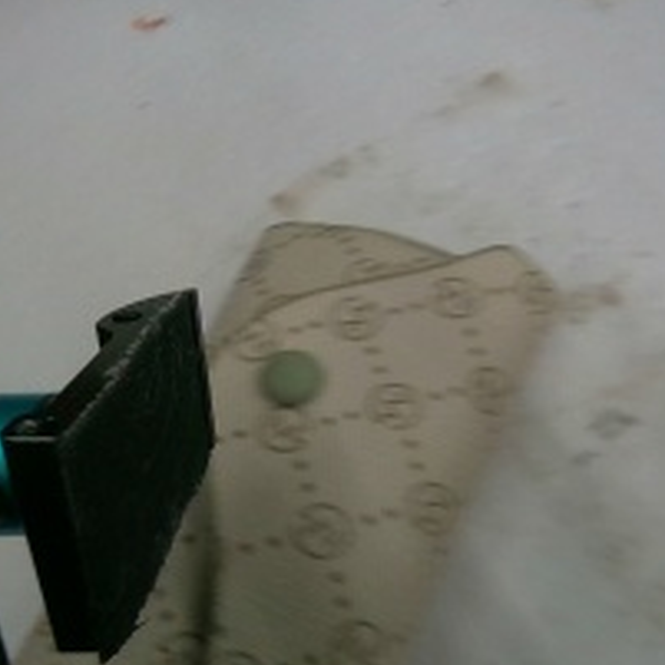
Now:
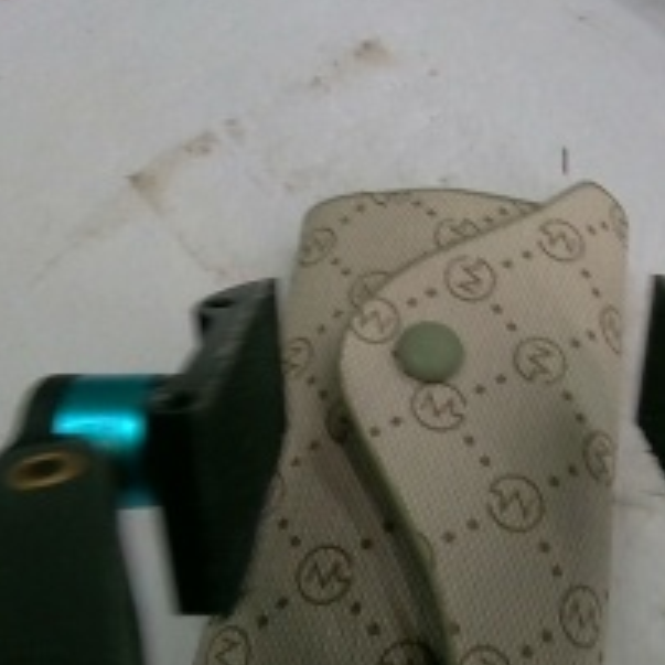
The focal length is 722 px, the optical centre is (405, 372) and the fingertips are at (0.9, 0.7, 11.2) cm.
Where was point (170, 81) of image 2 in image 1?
[306, 109]
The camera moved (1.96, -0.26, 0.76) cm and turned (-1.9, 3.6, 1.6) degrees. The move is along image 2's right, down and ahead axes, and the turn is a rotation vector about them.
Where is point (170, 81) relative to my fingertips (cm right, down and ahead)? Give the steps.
Match in image 1: (306, 109)
Lens distortion: small
With the camera's turn undone = (306, 109) rotated by (1.9, -3.6, -1.6) degrees = (250, 82)
Parallax in x = 250 - 170 = 80 px
Pixels from centre = 250 - 405 = -155 px
Depth = (focal length * move right - pixels from centre * move ahead) / parallax = (722 * 1.96 - (-155) * 0.76) / 80 = (1415.12 - (-117.8)) / 80 = 1532.92 / 80 = 19.2 cm
Right of the camera = (x - centre x) * depth / focal length = (170 - 405) * 19.2 / 722 = -6.2 cm
Down from the camera = (y - centre y) * depth / focal length = (81 - 372) * 19.2 / 722 = -7.7 cm
Offset = (right, down, depth) - fingertips = (-6.2, -7.7, 19.2) - (0.9, 0.7, 11.2) = (-7.1, -8.4, 8.0) cm
Between the fingers? no
